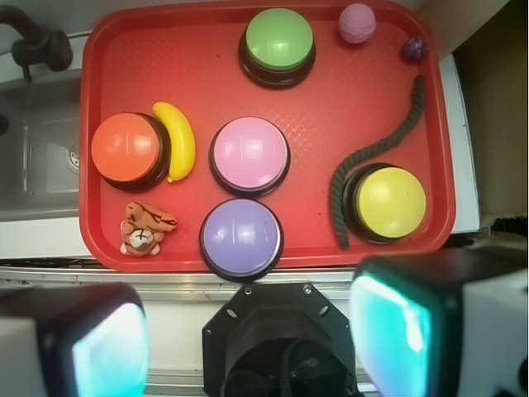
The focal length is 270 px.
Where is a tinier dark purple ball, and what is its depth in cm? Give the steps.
Pixel: (414, 49)
Endpoints: (414, 37), (414, 62)
Size in the image = 62 − 37 = 25 px
Actual size ≈ 2.9 cm
Depth = focal length × actual size / size in the image = 270 × 2.9 / 25 = 31.3 cm
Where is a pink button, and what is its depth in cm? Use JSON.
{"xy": [248, 153], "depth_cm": 29.2}
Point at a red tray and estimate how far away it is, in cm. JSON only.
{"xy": [116, 66], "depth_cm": 33.1}
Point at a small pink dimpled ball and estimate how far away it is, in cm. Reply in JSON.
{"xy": [357, 22], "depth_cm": 30.1}
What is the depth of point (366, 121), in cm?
32.1
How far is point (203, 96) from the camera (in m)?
0.327
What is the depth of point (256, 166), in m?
0.292
